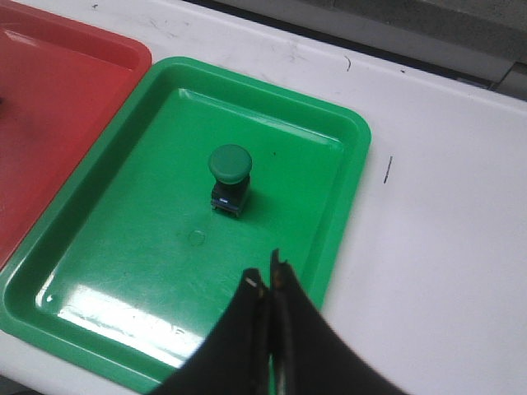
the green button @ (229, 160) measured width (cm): 4
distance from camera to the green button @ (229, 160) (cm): 35
